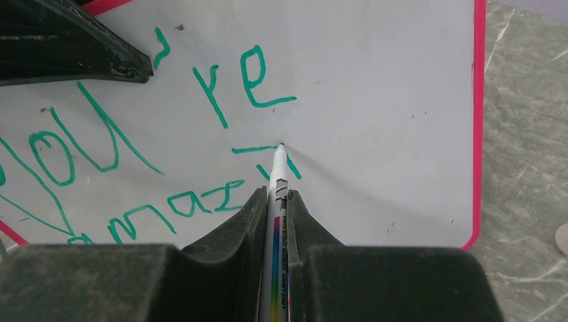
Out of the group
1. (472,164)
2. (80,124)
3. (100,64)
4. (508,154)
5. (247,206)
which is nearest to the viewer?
(247,206)

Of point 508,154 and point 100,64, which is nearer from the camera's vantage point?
point 100,64

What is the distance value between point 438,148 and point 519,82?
0.234 metres

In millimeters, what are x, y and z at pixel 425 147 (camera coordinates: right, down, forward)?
(97, -9, 206)

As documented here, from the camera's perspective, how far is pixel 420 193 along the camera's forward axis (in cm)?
23.0

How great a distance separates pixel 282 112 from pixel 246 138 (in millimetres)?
30

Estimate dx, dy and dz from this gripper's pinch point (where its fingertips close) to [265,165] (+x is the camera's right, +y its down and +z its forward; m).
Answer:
(-0.011, -0.015, 0.054)

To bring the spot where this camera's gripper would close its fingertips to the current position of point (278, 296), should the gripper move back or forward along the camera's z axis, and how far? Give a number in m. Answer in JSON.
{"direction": "back", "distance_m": 0.060}

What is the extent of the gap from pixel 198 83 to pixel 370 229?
177 millimetres

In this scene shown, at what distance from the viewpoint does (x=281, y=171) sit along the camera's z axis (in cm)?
16.0

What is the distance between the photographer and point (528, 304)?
0.259 meters

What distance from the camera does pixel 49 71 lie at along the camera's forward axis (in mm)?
143

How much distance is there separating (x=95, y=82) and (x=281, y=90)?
106 millimetres

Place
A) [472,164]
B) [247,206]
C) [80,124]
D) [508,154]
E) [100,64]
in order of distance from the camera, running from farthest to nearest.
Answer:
[508,154] → [472,164] → [80,124] → [100,64] → [247,206]

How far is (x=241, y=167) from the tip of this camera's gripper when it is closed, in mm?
61

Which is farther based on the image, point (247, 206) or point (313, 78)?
point (313, 78)

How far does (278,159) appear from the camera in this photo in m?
0.174

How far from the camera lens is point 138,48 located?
0.513ft

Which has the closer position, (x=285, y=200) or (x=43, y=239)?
(x=285, y=200)

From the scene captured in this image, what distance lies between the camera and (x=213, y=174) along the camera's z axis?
7.96 inches

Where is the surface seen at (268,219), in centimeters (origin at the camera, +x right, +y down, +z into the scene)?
(-0.9, 2.6, 12.4)

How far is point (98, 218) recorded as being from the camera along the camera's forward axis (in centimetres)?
21.3

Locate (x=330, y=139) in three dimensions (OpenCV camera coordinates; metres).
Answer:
(0.028, -0.013, 0.197)

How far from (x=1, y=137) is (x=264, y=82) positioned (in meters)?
0.161

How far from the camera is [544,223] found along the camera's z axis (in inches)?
11.05

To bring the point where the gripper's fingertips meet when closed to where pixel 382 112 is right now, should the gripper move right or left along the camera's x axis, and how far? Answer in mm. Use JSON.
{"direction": "right", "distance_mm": 66}

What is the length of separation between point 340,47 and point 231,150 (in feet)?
0.307
